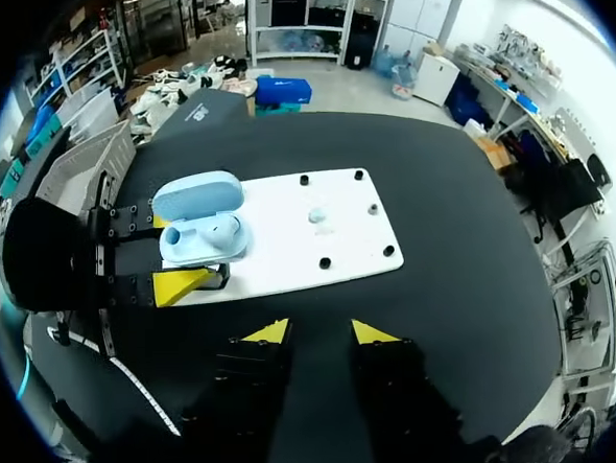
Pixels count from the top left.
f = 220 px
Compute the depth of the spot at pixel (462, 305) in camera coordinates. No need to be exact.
~23 cm
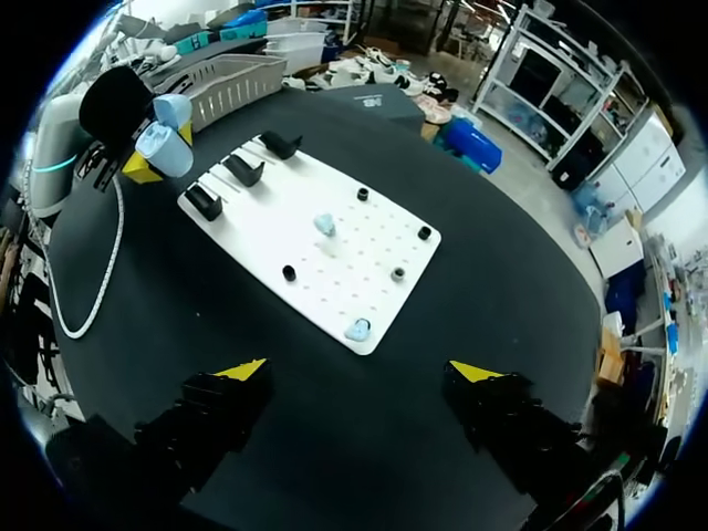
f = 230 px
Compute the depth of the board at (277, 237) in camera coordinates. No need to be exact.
~22 cm
